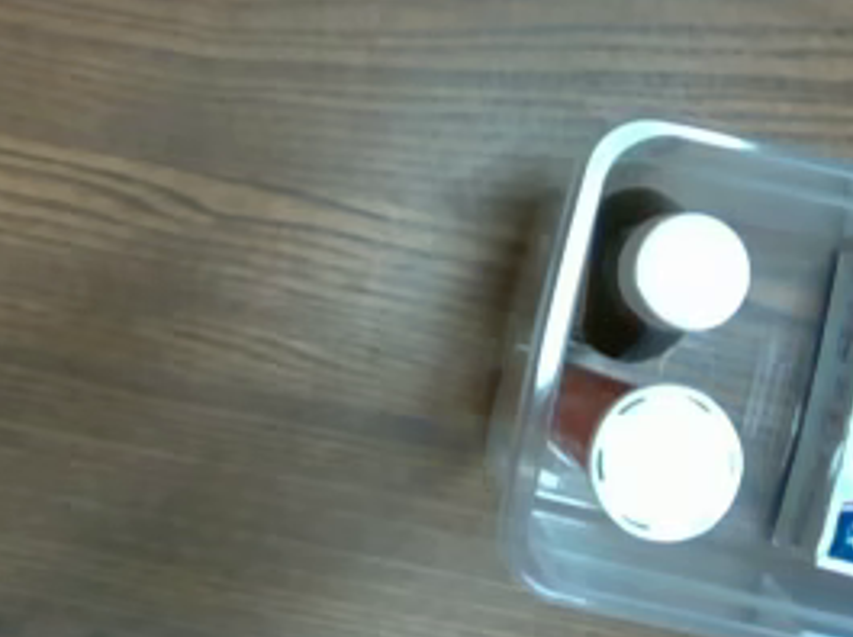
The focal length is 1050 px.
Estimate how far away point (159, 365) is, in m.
0.364
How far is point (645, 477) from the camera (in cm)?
23.1
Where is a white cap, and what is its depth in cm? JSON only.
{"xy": [671, 452], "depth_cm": 23.1}
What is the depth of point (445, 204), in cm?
37.5
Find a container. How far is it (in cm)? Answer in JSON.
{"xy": [735, 587], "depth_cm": 35.1}
